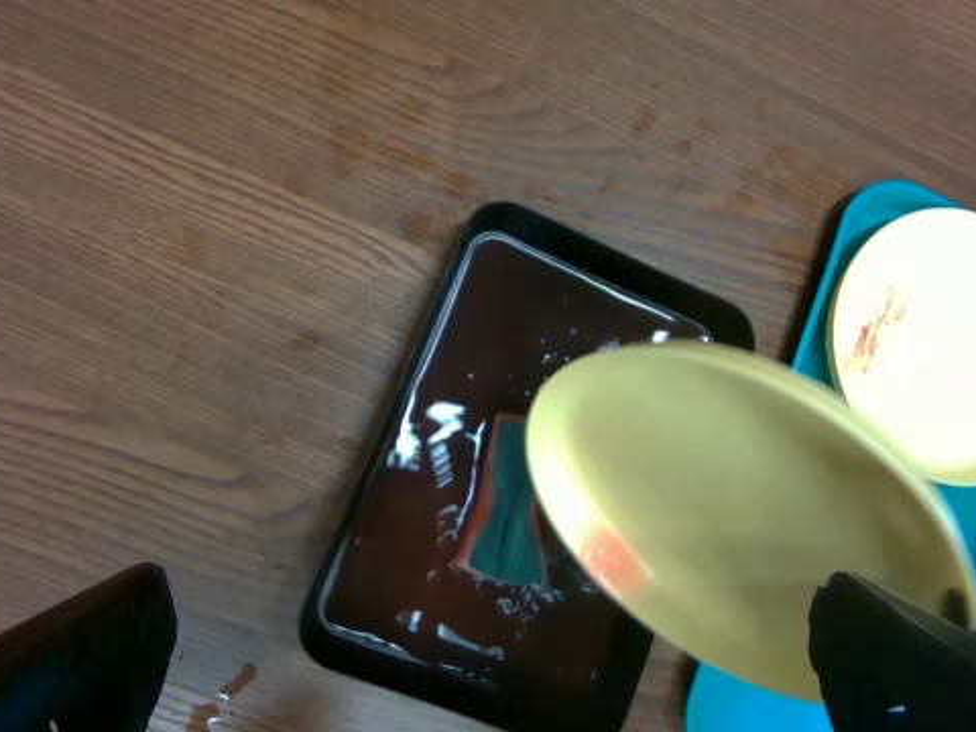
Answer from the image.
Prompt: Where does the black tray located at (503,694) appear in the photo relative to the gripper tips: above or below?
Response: Below

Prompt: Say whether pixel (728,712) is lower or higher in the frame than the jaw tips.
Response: Lower

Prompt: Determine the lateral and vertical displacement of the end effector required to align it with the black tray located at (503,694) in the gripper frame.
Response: Right 0.5 centimetres, down 27.0 centimetres

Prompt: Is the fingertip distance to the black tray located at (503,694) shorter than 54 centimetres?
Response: Yes

